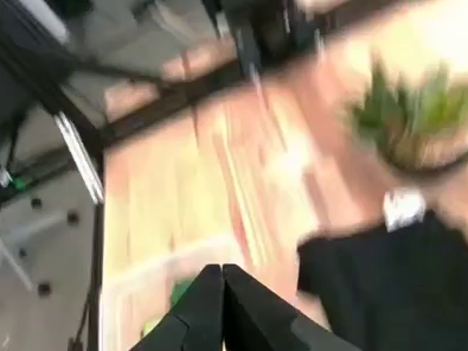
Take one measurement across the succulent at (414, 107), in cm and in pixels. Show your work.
Actual span ~ 9.3 cm
Endpoints: (371, 83), (456, 132)
Span in the image = sqrt((456 - 371)**2 + (132 - 83)**2) = 98 px
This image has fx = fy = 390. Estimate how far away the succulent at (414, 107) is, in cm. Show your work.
Depth = focal length * actual span / span in the image = 390 * 9.3 / 98 = 37.0 cm
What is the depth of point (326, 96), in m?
0.545
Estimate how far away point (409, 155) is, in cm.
37.9
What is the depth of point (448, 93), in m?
0.370
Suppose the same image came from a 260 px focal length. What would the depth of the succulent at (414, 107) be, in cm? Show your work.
Depth = focal length * actual span / span in the image = 260 * 9.3 / 98 = 24.7 cm
